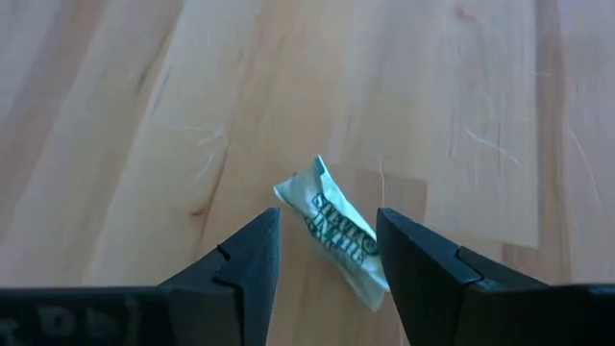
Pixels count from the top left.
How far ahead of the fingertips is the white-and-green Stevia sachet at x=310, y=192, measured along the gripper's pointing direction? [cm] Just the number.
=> 1.5
